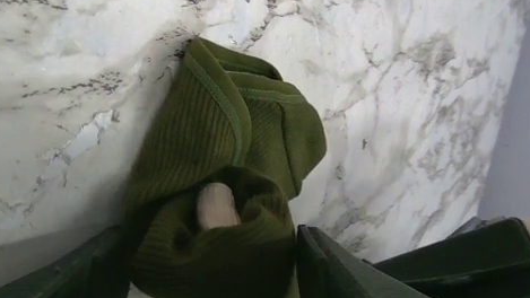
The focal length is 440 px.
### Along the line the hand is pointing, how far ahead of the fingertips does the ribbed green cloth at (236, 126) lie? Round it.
1 inch

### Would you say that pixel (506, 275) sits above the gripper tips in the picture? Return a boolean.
false

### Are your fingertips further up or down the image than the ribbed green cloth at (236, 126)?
down

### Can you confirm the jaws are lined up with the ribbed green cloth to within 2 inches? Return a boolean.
true

